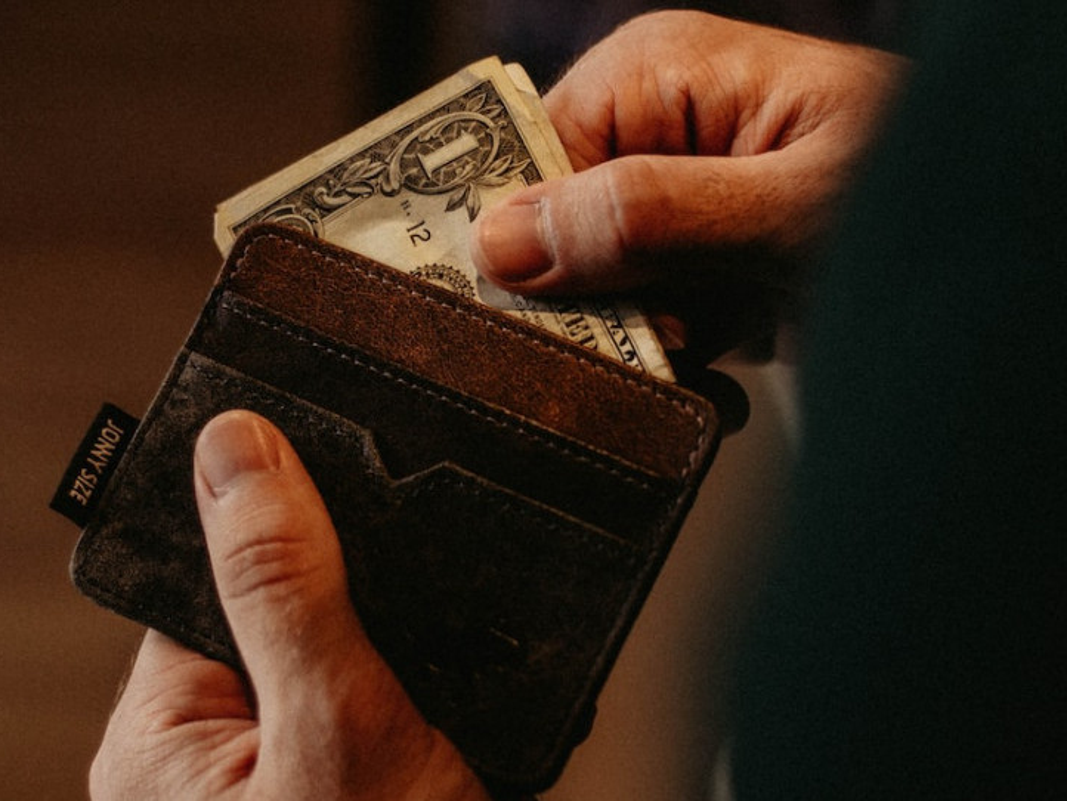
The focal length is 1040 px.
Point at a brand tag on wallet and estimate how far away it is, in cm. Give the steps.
Location: (93, 464)
Opposite edges: (67, 516), (120, 410)
Apparent size = √((120 - 67)² + (516 - 410)²) = 119 px
True size ≈ 2.2 cm
Distance from the camera = focal length × true size / apparent size = 1040 × 2.2 / 119 = 19.2 cm
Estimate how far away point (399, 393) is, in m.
0.18
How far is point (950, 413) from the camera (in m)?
0.20
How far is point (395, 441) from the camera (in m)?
0.18
